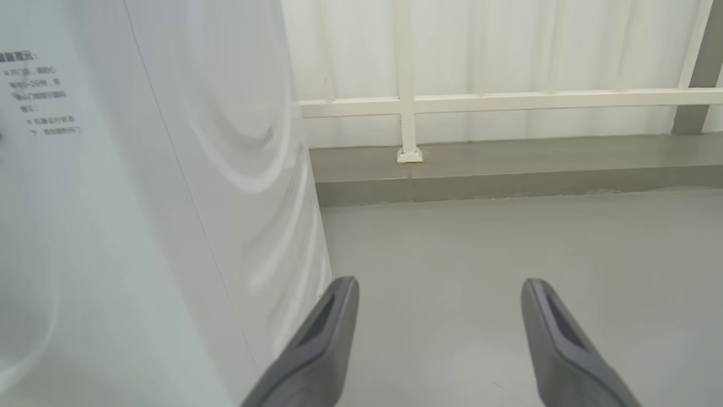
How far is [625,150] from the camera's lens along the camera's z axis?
3.757 feet

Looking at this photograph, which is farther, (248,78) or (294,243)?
(294,243)

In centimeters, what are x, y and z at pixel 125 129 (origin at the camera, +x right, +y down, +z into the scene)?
(-13.6, -4.1, 27.0)

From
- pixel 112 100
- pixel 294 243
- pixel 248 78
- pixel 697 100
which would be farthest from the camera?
pixel 697 100

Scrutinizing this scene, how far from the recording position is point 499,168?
110.7 centimetres

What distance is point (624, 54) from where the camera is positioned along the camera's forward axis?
102.9cm

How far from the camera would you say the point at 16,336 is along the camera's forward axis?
0.36 metres

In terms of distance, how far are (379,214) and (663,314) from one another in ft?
2.26

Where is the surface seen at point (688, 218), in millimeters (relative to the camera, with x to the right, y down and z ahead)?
(792, 28, 900)

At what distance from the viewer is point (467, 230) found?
974mm

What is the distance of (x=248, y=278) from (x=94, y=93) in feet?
0.71

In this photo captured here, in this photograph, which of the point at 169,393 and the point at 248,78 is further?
the point at 248,78

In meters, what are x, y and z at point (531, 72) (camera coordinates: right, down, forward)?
(0.469, -0.364, 1.140)

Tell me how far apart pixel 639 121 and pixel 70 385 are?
1.48 metres

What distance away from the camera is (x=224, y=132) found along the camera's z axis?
0.40 m

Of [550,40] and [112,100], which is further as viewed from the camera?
[550,40]

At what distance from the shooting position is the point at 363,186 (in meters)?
1.13

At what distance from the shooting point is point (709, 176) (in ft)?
3.32

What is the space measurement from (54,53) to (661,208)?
1164 millimetres

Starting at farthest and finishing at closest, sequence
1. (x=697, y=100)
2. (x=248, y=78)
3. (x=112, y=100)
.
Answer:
(x=697, y=100)
(x=248, y=78)
(x=112, y=100)

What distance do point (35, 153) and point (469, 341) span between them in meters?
0.59

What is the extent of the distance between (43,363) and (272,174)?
27.8 cm

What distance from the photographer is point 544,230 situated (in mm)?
938
